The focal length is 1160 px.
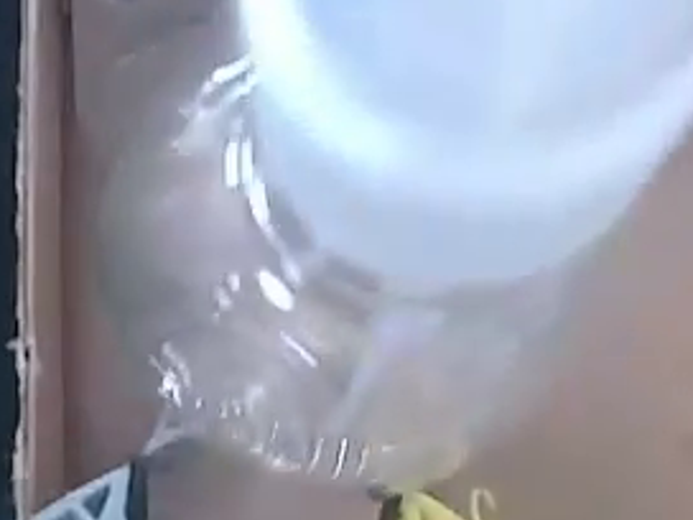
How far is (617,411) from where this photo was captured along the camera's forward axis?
0.186 meters

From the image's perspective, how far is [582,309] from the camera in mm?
190

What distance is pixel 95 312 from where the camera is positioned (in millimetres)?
175

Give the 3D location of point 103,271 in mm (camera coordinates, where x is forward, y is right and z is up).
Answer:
(176, -37, -2)

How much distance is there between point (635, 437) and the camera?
185 millimetres

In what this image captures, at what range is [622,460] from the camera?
0.184 m

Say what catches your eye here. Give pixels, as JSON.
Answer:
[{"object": "capped bottle", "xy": [327, 319]}]

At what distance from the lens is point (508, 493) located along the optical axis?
7.02 inches

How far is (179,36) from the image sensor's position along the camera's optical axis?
0.187 m

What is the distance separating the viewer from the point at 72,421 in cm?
16.9

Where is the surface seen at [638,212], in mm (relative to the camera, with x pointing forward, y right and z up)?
(198, 48, 8)
